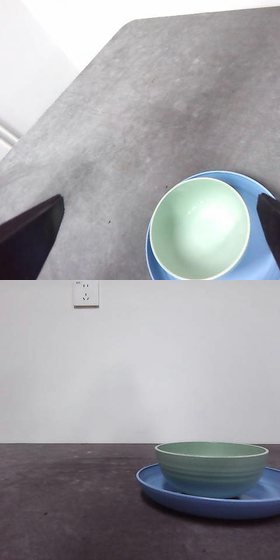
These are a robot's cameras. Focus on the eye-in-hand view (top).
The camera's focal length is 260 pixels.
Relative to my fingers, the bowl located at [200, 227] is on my right.
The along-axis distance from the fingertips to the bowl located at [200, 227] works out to 8.5 in.
